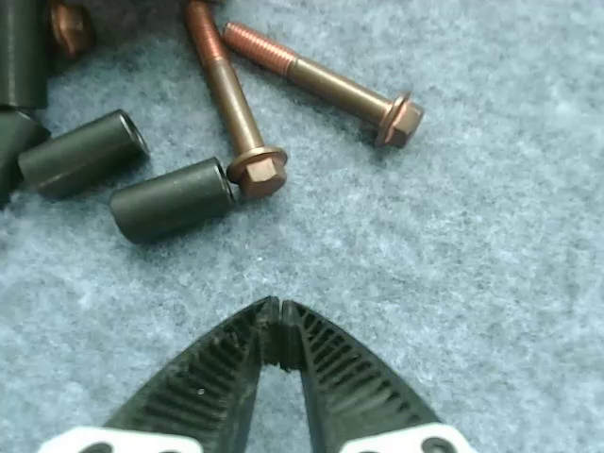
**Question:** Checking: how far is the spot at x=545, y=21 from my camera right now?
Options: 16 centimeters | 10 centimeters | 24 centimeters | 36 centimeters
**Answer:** 16 centimeters

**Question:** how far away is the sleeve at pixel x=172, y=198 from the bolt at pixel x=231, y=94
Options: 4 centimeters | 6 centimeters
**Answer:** 4 centimeters

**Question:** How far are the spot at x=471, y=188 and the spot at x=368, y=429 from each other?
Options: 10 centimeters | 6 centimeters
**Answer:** 10 centimeters

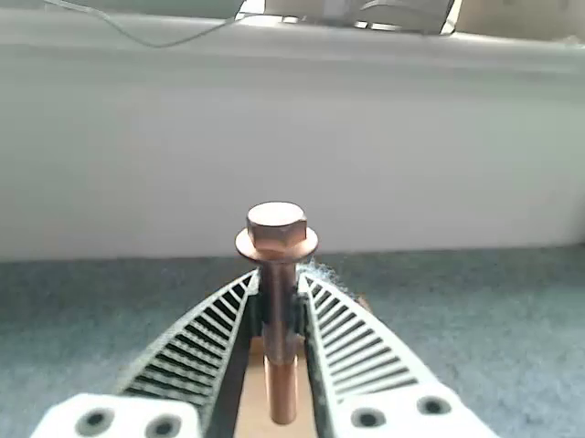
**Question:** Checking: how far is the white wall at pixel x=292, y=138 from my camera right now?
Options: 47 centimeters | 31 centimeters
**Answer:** 47 centimeters

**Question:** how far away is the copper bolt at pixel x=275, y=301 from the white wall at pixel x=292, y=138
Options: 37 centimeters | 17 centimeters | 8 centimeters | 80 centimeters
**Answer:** 37 centimeters

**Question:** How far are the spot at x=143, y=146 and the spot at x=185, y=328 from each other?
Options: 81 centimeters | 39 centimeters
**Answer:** 39 centimeters

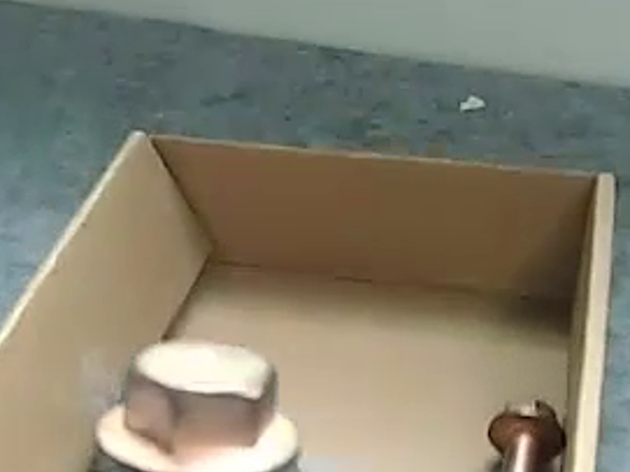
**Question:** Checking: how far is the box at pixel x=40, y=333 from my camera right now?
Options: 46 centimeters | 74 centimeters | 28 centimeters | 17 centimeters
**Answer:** 28 centimeters

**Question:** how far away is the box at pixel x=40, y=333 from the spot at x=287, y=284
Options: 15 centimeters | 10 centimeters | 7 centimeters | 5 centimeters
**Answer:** 10 centimeters

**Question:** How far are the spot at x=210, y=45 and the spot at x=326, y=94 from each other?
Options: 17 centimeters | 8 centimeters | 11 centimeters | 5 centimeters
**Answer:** 8 centimeters

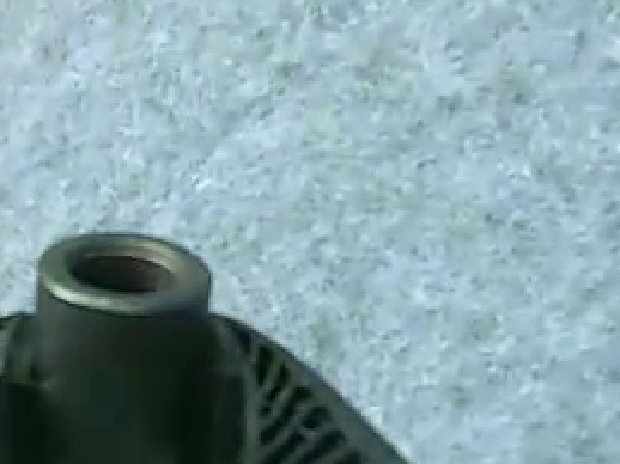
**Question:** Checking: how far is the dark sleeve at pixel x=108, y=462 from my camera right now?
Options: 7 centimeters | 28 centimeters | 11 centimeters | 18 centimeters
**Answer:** 11 centimeters

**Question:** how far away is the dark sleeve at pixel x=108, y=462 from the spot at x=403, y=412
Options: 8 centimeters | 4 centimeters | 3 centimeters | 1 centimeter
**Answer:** 8 centimeters

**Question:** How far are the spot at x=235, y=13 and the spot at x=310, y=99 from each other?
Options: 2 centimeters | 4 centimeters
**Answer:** 2 centimeters

